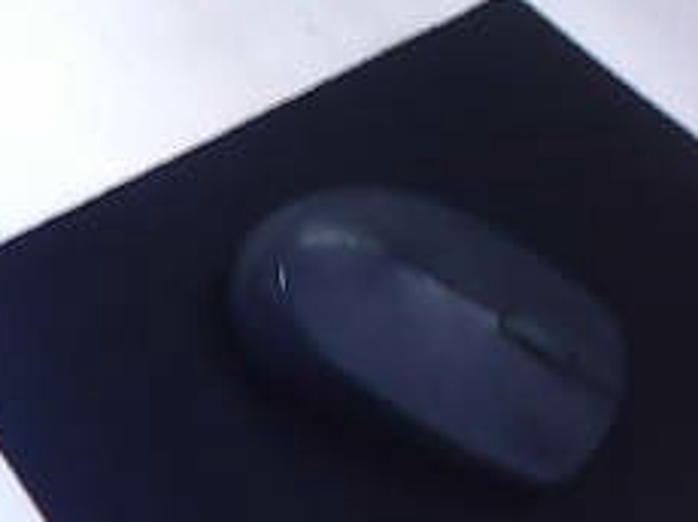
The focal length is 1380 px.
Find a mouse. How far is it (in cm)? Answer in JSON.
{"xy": [429, 329], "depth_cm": 32.6}
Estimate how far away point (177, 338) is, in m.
0.36
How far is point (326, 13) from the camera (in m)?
0.44
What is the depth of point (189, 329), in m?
0.36
